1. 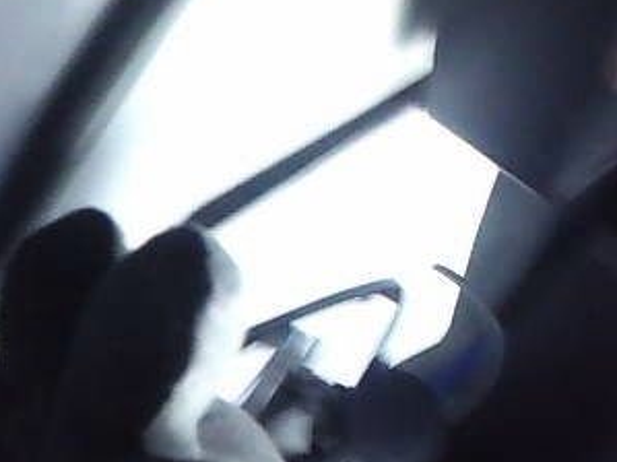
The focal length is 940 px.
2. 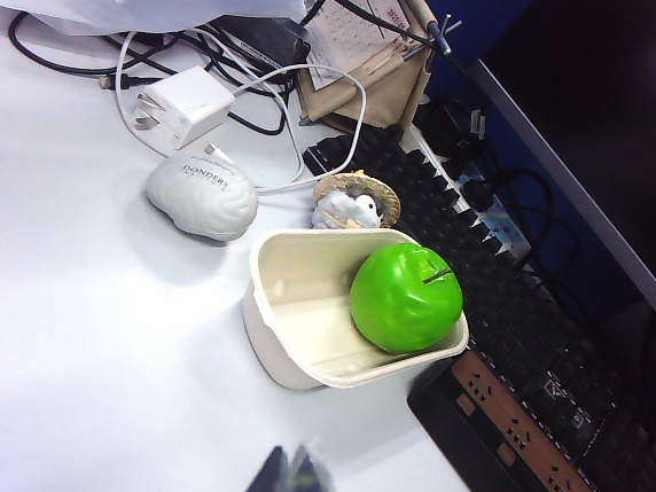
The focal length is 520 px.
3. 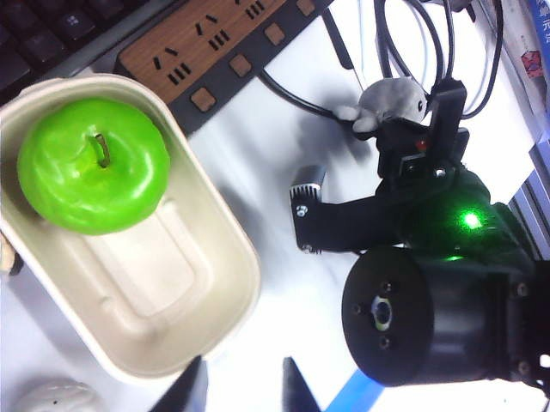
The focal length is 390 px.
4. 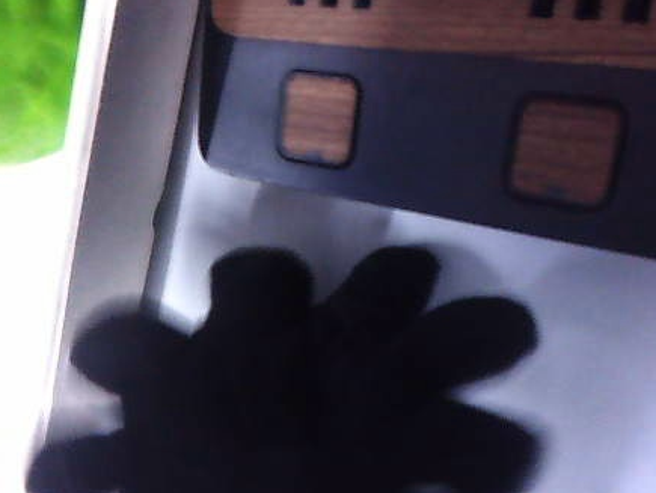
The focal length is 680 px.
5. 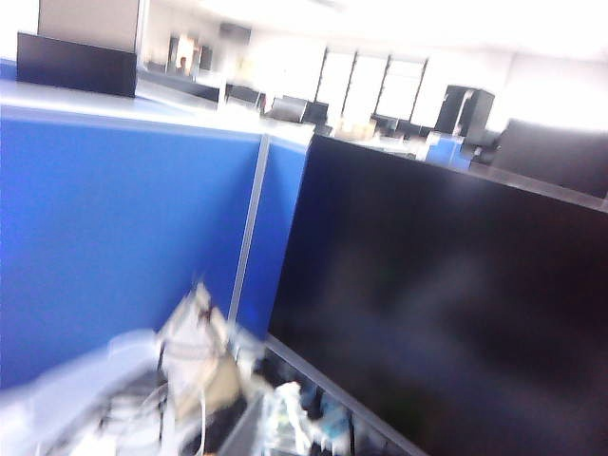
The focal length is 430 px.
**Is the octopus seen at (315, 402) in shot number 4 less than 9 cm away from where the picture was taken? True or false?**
False

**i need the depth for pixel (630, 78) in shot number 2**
Around 43.0 cm

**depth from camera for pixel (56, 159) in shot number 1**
Around 12.5 cm

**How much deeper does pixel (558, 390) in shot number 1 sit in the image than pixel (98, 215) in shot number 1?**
Around 35.2 cm

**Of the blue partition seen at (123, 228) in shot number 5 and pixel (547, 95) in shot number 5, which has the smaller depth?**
The blue partition seen at (123, 228) in shot number 5

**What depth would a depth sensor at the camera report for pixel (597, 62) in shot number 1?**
Around 14.7 cm

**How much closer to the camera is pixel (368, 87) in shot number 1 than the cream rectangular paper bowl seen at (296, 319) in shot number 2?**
17.9 cm

